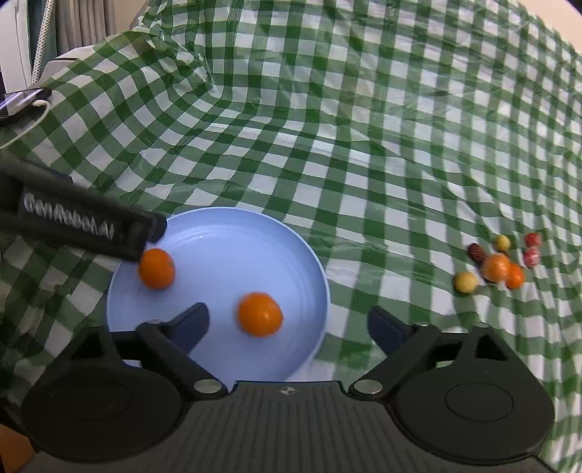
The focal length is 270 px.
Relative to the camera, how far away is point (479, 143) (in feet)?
1.364

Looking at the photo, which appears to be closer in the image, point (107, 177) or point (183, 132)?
point (107, 177)

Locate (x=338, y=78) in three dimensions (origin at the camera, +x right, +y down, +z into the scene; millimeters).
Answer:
(93, -313, 438)

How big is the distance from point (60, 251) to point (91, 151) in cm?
14.2

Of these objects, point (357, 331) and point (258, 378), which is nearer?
point (258, 378)

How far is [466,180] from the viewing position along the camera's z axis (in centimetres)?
40.4

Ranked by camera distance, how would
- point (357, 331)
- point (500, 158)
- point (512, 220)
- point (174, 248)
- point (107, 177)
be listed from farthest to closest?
point (500, 158)
point (512, 220)
point (107, 177)
point (174, 248)
point (357, 331)

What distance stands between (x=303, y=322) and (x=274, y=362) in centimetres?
4.4

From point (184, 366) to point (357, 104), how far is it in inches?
20.03

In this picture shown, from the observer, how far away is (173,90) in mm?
412

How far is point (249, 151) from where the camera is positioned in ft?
1.316

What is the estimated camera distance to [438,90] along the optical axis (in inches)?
16.17

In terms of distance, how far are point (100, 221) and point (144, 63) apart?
1.384 ft

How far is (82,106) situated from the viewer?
25.5 centimetres

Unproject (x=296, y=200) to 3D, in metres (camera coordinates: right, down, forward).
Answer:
(0.010, -0.057, 0.348)

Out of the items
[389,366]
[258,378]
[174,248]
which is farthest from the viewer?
[174,248]

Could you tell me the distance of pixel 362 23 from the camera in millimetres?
376

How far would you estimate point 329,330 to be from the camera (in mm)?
235

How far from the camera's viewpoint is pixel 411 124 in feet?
1.445

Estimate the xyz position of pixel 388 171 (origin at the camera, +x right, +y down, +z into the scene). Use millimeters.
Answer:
(160, -116, 405)

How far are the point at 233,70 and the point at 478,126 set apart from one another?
0.508 meters

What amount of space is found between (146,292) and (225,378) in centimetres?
11.2

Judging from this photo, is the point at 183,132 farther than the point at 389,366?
Yes
